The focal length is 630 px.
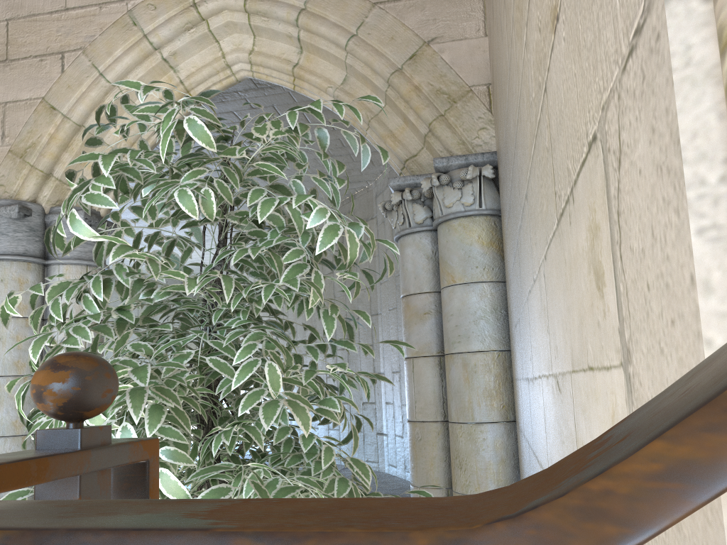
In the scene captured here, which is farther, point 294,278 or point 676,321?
point 294,278

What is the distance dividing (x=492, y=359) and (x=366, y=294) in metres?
5.45

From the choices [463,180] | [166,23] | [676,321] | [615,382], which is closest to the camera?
[676,321]

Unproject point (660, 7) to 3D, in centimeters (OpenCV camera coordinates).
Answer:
(11, -11, 22)

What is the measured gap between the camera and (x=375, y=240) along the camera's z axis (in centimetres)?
109

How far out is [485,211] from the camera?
2125mm

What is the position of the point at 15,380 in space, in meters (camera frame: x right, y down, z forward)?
(-0.54, 0.12, 0.97)

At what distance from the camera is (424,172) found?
7.93ft

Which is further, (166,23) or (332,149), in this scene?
(332,149)

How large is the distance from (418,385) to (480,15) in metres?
1.36

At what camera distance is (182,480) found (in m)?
1.10

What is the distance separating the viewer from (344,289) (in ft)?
3.43

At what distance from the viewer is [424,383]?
2.26m

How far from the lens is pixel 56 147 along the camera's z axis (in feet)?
8.47

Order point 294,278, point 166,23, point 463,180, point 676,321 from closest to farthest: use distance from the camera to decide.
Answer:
1. point 676,321
2. point 294,278
3. point 463,180
4. point 166,23

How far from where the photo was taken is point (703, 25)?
208 millimetres

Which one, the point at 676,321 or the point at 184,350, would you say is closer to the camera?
the point at 676,321

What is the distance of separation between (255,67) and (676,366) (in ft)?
8.83

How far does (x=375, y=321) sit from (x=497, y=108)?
5.53 m

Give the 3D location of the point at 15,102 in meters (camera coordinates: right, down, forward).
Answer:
(-1.46, -0.84, 2.64)

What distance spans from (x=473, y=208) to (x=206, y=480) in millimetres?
1365

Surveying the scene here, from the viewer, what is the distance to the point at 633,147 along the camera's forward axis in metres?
0.28

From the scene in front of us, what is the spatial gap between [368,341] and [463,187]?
5.37 m
